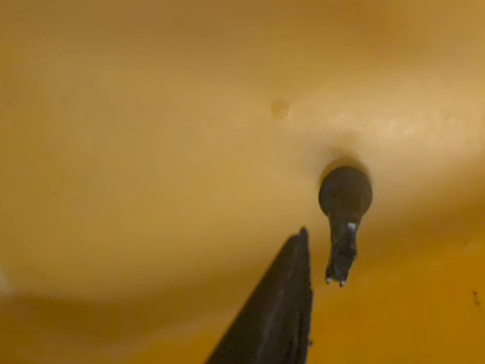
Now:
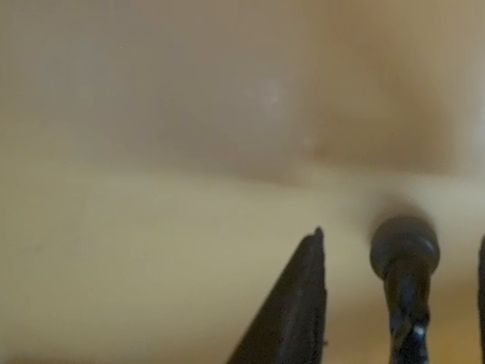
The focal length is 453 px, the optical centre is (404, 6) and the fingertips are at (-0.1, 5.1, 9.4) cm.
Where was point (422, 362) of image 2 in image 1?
[352, 256]
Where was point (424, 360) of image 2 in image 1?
[354, 255]
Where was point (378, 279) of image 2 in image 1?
[324, 215]
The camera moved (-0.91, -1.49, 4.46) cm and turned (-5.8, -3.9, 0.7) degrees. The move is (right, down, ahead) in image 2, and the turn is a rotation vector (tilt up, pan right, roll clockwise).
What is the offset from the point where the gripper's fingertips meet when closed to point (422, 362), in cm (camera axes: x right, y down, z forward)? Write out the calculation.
In image 1: (352, 256)
Lens distortion: small
Without the rotation = (352, 256) rotated by (5.8, 3.9, -0.7) degrees = (387, 198)
Disparity in y = 198 - 362 = -164 px
Pixels from centre = 198 - 6 = 192 px
Depth = (focal length * move down - pixels from centre * move ahead) / disparity = (453 * (-1.49) - 192 * 4.46) / (-164) = (-674.97 - 856.32) / (-164) = -1531.29 / (-164) = 9.3 cm
Right of the camera ~ 0.4 cm
Down from the camera ~ 6.9 cm
Offset = (right, down, depth) - fingertips = (0.4, 6.9, 9.3) - (-0.1, 5.1, 9.4) = (0.5, 1.8, -0.1) cm
Would closing now pinch that exact spot? maybe
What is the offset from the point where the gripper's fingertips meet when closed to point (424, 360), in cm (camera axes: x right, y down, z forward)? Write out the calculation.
In image 1: (354, 255)
Lens distortion: small
Without the rotation = (354, 255) rotated by (5.8, 3.9, -0.7) degrees = (389, 198)
Disparity in y = 198 - 360 = -162 px
Pixels from centre = 198 - 6 = 192 px
Depth = (focal length * move down - pixels from centre * move ahead) / disparity = (453 * (-1.49) - 192 * 4.46) / (-162) = (-674.97 - 856.32) / (-162) = -1531.29 / (-162) = 9.5 cm
Right of the camera ~ 0.4 cm
Down from the camera ~ 6.9 cm
Offset = (right, down, depth) - fingertips = (0.4, 6.9, 9.5) - (-0.1, 5.1, 9.4) = (0.5, 1.8, 0.1) cm
Would closing now pinch that exact spot? maybe
